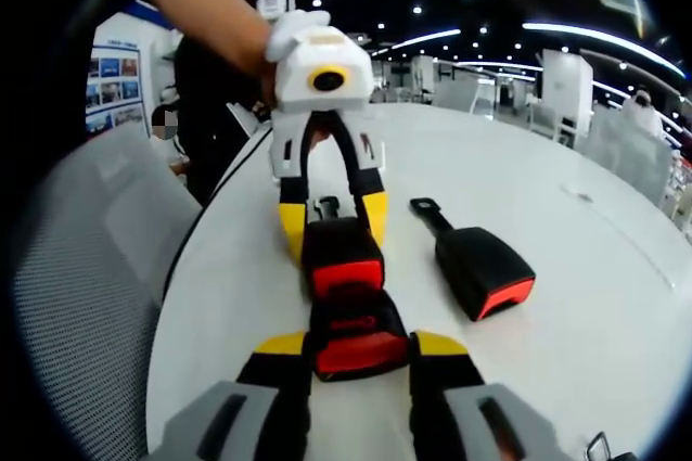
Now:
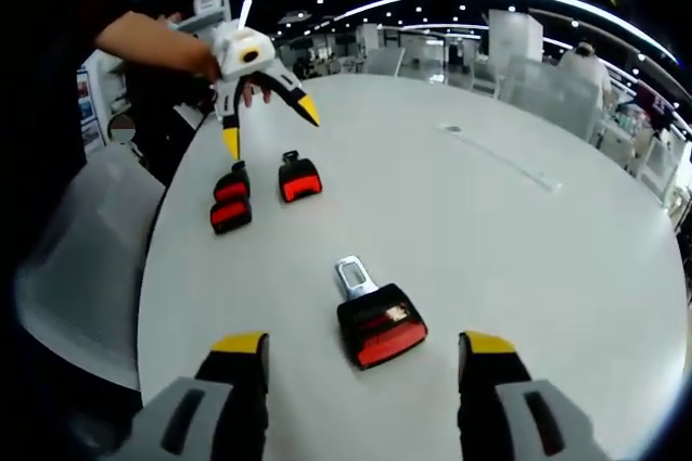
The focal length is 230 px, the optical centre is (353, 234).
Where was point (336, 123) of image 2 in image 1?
[456, 162]
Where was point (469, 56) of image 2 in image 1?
[519, 98]
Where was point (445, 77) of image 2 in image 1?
[494, 118]
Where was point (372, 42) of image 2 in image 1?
[428, 75]
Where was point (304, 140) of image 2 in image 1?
[428, 180]
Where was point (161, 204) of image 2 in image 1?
[189, 234]
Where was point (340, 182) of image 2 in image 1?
hidden
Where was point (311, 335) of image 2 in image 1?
out of view
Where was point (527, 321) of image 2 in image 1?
out of view
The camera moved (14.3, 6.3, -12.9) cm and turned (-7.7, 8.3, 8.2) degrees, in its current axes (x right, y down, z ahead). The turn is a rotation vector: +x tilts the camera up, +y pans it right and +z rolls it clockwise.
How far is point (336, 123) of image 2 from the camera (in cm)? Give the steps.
In image 1: (456, 162)
Lens distortion: too large to triangulate
Estimated depth ≈ 48.6 cm
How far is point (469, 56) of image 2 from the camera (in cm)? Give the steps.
In image 1: (519, 98)
Lens distortion: too large to triangulate
Estimated depth ≈ 360.5 cm
